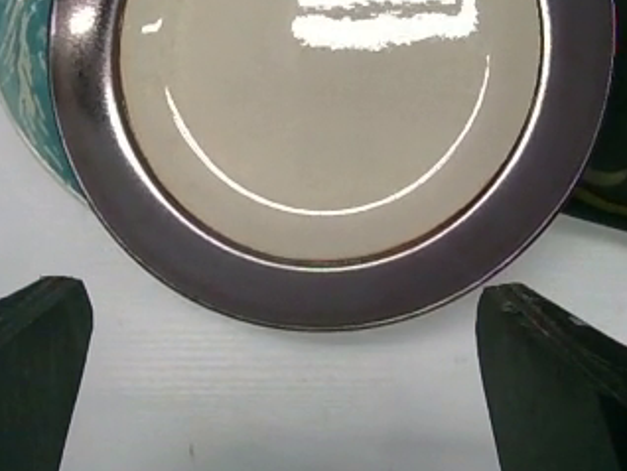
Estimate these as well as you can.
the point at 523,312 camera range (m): 0.123
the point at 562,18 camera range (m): 0.285
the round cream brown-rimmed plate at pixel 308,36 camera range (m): 0.316
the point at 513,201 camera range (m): 0.290
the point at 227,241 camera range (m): 0.314
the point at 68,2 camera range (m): 0.308
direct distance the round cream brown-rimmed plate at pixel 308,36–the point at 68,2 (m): 0.099
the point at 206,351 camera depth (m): 0.364
